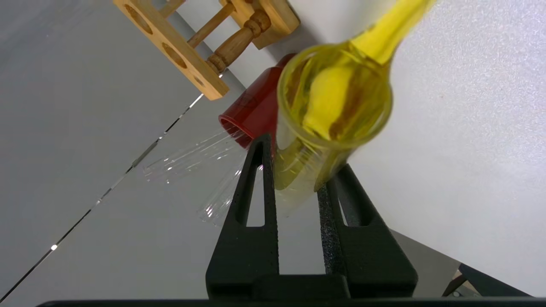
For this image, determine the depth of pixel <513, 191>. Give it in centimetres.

20.0 cm

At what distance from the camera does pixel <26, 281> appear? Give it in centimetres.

35.5 cm

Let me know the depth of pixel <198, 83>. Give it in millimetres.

205 mm

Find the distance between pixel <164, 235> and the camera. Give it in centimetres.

41.6 cm

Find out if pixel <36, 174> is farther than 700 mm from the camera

no

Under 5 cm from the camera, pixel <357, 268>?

no

